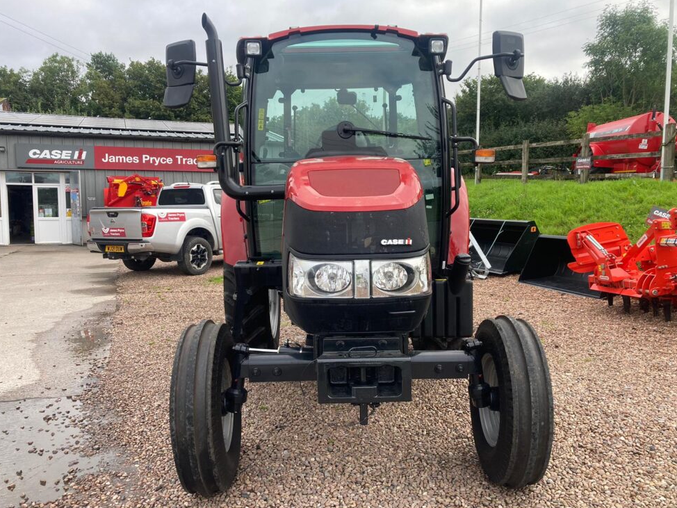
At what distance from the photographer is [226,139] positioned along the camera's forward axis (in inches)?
118

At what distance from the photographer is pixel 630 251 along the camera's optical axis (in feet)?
21.6

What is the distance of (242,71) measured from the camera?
11.9 feet

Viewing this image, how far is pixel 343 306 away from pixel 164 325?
4865mm

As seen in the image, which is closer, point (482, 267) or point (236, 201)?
point (236, 201)

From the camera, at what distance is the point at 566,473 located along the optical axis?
3020 mm

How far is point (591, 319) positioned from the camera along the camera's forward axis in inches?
257

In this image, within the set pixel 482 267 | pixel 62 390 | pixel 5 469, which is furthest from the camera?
pixel 482 267

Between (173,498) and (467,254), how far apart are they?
2388mm

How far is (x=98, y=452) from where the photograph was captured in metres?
3.45

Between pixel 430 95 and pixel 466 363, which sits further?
pixel 430 95

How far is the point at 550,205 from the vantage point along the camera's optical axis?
12358mm

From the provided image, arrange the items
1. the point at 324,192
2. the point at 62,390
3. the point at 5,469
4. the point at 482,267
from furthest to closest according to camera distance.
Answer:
the point at 482,267, the point at 62,390, the point at 5,469, the point at 324,192

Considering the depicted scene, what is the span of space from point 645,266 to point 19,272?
11.9 metres

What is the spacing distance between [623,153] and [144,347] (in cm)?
1379

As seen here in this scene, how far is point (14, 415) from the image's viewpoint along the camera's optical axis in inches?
161

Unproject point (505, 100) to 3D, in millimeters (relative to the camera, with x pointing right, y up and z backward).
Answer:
(12050, 11076, -39821)

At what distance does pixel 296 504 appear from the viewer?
279cm

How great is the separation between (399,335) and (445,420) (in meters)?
1.30

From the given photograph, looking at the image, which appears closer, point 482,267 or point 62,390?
point 62,390

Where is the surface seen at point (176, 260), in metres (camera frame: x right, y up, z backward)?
(-3.36, -0.14, -11.41)

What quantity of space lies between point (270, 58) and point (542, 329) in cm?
433

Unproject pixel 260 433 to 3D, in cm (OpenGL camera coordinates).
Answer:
(-50, -117, -358)
